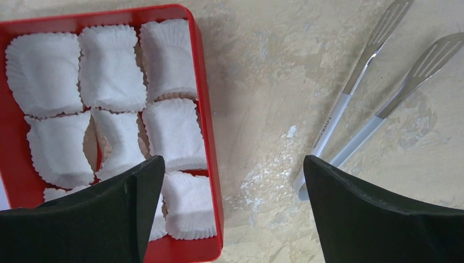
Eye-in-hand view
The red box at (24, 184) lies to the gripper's left.
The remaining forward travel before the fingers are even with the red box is 3.1 centimeters.
